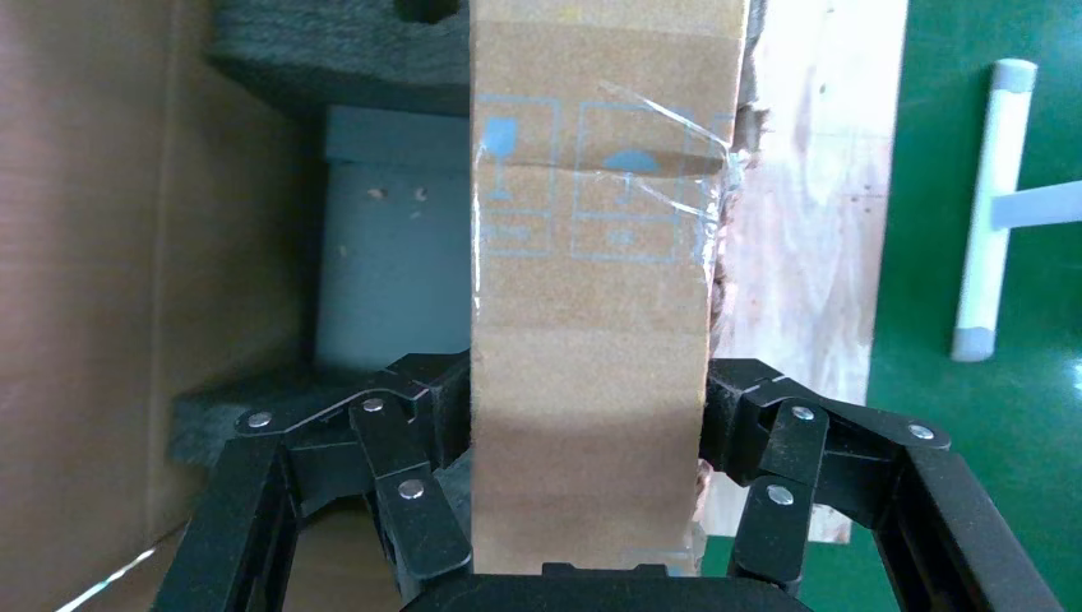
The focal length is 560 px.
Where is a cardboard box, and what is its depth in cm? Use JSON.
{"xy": [606, 79], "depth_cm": 10.9}
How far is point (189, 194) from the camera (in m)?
0.354
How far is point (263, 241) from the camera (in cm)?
43.8
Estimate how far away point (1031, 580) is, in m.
0.074
